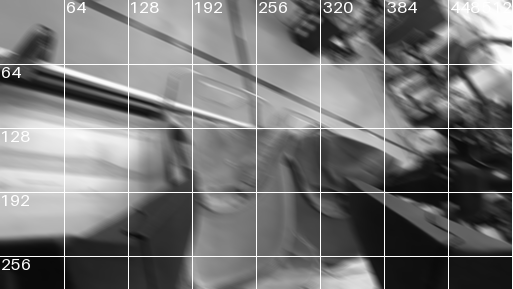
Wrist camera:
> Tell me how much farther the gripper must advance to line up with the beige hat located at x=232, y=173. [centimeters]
25.5
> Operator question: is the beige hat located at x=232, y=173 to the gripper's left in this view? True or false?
true
